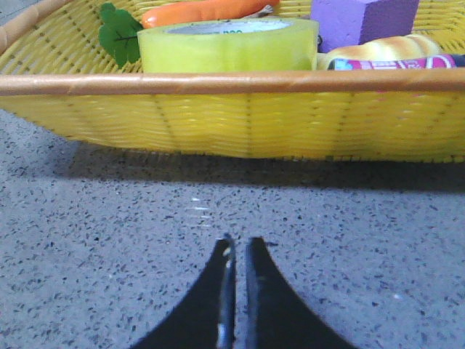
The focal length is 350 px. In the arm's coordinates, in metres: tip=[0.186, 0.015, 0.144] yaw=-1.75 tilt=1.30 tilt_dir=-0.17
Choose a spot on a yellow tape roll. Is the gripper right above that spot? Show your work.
Yellow tape roll: pixel (254, 43)
Spot straight below the gripper: (243, 327)
Error right in the image ~ 0.015 m
Error up in the image ~ 0.109 m
Image right, in the arm's axes = (cos(yaw), sin(yaw)) = (cos(-1.75), sin(-1.75)) = (-0.178, -0.984)
Image up, in the arm's axes = (-sin(yaw), cos(yaw)) = (0.984, -0.178)
Move = error right * image right + error up * image up = 0.015 * (-0.178, -0.984) + 0.109 * (0.984, -0.178) = (0.105, -0.034) m
Goal = tip + move = (0.186, 0.015) + (0.105, -0.034) = (0.291, -0.019) m
Distance to move = sqrt(0.105**2 + (-0.034)**2) = 0.110 m
Lined up (within 0.02 m)? 0.110 >= 0.02, so no
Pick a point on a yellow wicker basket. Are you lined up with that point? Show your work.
Yellow wicker basket: pixel (62, 83)
Spot straight below the gripper: (243, 327)
Error right in the image ~ -0.075 m
Error up in the image ~ 0.080 m
Image right, in the arm's axes = (cos(yaw), sin(yaw)) = (cos(-1.75), sin(-1.75)) = (-0.178, -0.984)
Image up, in the arm's axes = (-sin(yaw), cos(yaw)) = (0.984, -0.178)
Move = error right * image right + error up * image up = -0.075 * (-0.178, -0.984) + 0.080 * (0.984, -0.178) = (0.092, 0.060) m
Goal = tip + move = (0.186, 0.015) + (0.092, 0.060) = (0.278, 0.075) m
Distance to move = sqrt(0.092**2 + 0.060**2) = 0.110 m
Lined up (within 0.02 m)? 0.110 >= 0.02, so no
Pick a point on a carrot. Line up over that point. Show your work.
Carrot: pixel (205, 10)
Spot straight below the gripper: (243, 327)
Error right in the image ~ -0.021 m
Error up in the image ~ 0.283 m
Image right, in the arm's axes = (cos(yaw), sin(yaw)) = (cos(-1.75), sin(-1.75)) = (-0.178, -0.984)
Image up, in the arm's axes = (-sin(yaw), cos(yaw)) = (0.984, -0.178)
Move = error right * image right + error up * image up = -0.021 * (-0.178, -0.984) + 0.283 * (0.984, -0.178) = (0.282, -0.030) m
Goal = tip + move = (0.186, 0.015) + (0.282, -0.030) = (0.468, -0.015) m
Distance to move = sqrt(0.282**2 + (-0.030)**2) = 0.284 m
Lined up to begin with (within 0.02 m)? 0.284 >= 0.02, so no
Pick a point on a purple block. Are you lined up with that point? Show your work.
Purple block: pixel (349, 22)
Spot straight below the gripper: (243, 327)
Error right in the image ~ 0.095 m
Error up in the image ~ 0.214 m
Image right, in the arm's axes = (cos(yaw), sin(yaw)) = (cos(-1.75), sin(-1.75)) = (-0.178, -0.984)
Image up, in the arm's axes = (-sin(yaw), cos(yaw)) = (0.984, -0.178)
Move = error right * image right + error up * image up = 0.095 * (-0.178, -0.984) + 0.214 * (0.984, -0.178) = (0.194, -0.132) m
Goal = tip + move = (0.186, 0.015) + (0.194, -0.132) = (0.380, -0.117) m
Distance to move = sqrt(0.194**2 + (-0.132)**2) = 0.235 m
Lined up (within 0.02 m)? 0.235 >= 0.02, so no
